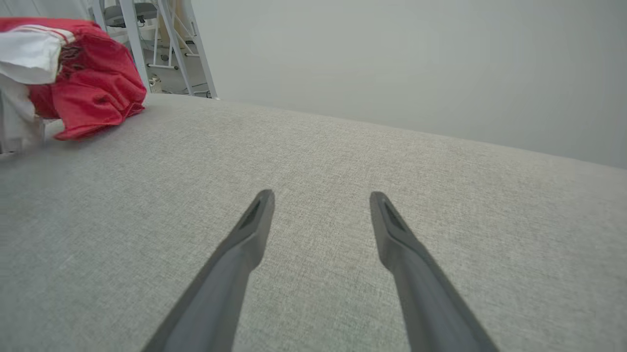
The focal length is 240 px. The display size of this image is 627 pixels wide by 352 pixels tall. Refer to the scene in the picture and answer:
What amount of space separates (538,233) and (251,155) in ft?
0.857

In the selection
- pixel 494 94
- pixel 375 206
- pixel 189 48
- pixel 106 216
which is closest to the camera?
pixel 375 206

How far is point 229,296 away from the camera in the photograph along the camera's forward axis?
0.214ft

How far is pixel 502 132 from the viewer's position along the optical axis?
1.537 ft

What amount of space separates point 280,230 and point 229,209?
0.051 metres

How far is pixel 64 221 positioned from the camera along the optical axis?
20.1cm

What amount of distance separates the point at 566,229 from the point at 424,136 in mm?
178

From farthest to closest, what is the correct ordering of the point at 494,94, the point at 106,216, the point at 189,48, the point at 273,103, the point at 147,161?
the point at 189,48
the point at 273,103
the point at 494,94
the point at 147,161
the point at 106,216

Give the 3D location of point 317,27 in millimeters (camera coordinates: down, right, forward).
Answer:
(-316, 10, 511)

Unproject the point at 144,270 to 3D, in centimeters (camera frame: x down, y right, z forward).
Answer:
(6.6, -11.6, 16.2)

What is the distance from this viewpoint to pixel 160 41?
2.237 metres

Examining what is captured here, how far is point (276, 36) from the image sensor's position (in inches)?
22.20

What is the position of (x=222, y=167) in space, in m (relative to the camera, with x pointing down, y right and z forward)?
(-0.007, -0.093, 0.249)

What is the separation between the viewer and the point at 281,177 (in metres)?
0.231

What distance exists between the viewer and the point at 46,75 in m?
0.247

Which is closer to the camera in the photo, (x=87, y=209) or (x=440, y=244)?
(x=440, y=244)

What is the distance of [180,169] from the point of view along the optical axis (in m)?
0.249

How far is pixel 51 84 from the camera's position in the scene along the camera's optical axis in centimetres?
27.3

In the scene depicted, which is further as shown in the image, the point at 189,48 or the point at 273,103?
the point at 189,48

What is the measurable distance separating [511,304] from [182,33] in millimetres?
3106

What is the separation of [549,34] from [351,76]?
1.116 ft

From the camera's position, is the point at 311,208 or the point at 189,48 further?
the point at 189,48

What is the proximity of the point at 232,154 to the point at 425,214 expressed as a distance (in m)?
0.202
